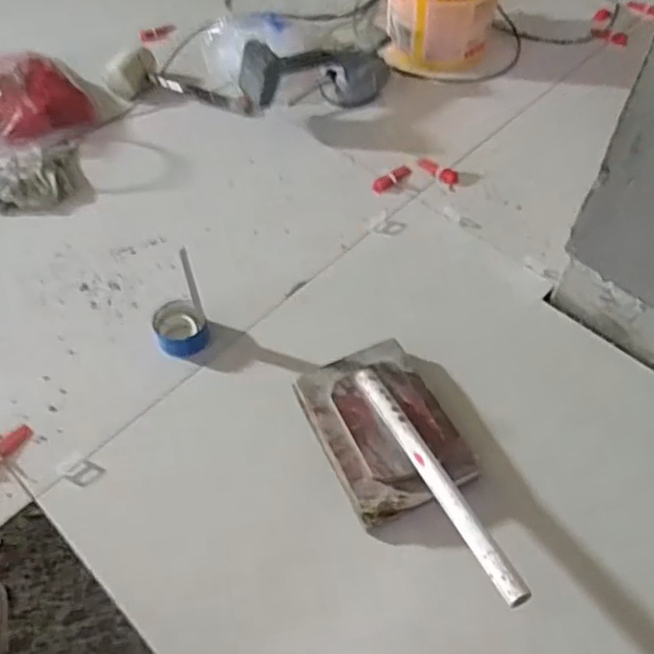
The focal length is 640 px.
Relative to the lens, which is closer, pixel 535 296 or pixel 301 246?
pixel 535 296

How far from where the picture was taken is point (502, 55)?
1343 millimetres

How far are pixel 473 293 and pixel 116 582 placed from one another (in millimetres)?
618

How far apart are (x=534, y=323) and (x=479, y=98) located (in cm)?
57.7

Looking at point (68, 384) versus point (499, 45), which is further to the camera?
point (499, 45)

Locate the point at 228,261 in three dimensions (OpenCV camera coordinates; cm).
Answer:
(-16.0, -10.7, 104.1)

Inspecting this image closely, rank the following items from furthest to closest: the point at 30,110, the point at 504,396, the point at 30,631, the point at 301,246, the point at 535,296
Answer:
the point at 30,110, the point at 301,246, the point at 535,296, the point at 504,396, the point at 30,631

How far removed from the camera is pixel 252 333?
3.135ft

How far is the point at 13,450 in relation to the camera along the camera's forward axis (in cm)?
86.0

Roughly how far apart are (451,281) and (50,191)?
71.9cm

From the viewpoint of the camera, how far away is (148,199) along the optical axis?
45.01 inches

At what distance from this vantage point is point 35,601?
0.745 meters

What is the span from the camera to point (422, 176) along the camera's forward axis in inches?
44.90

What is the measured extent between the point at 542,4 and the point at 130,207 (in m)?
1.035

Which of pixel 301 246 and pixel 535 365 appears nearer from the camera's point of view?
pixel 535 365

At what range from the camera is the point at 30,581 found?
76.1cm

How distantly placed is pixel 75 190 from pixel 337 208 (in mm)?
476

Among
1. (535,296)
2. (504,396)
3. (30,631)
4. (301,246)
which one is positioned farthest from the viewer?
(301,246)

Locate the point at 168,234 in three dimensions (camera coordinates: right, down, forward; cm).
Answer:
(-27.0, -15.6, 108.8)

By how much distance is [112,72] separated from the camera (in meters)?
1.253

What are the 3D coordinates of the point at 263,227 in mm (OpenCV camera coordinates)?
(-109, -169, 1090)

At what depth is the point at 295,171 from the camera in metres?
1.159

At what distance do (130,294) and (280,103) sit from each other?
19.31 inches
